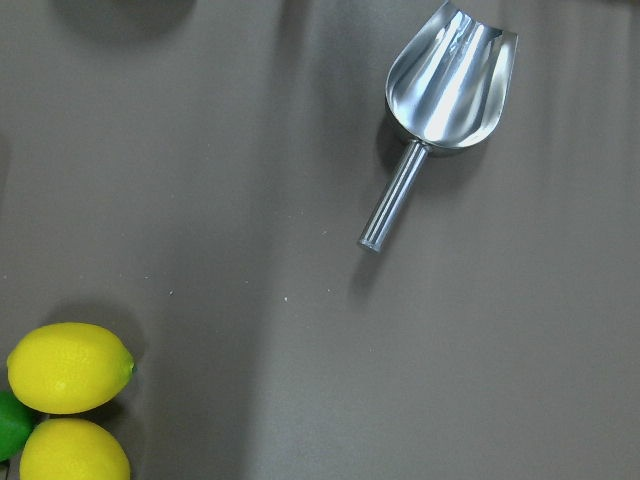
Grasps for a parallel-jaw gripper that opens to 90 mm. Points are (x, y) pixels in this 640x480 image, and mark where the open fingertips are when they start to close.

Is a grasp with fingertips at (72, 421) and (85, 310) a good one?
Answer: Yes

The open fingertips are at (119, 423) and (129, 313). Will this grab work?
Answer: No

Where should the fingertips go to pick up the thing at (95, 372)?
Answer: [[74, 421], [81, 308]]

